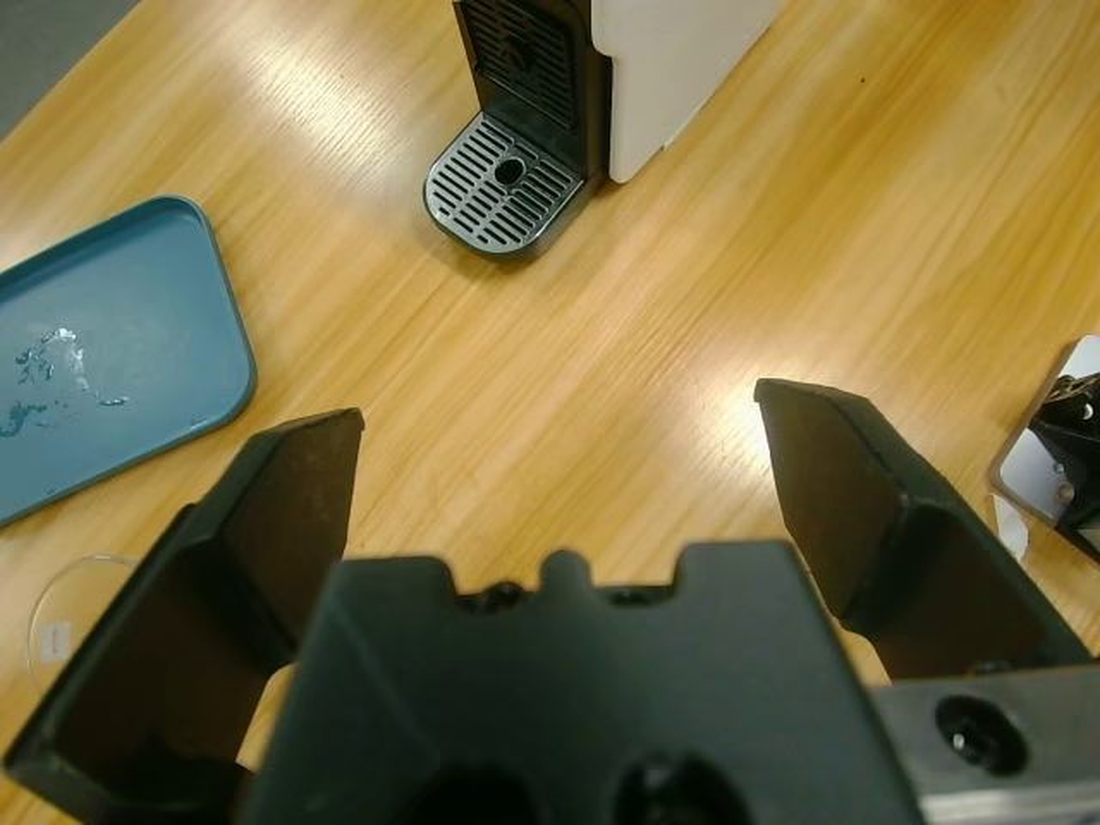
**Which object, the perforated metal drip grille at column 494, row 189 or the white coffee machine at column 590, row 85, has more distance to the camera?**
That's the perforated metal drip grille.

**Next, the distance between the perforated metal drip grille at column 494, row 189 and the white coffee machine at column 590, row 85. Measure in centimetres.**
The distance is about 8.7 cm.

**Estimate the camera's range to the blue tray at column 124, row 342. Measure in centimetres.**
About 33.3 cm from the camera.

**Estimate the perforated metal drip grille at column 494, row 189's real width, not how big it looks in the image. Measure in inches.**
It measures about 3.2 in.

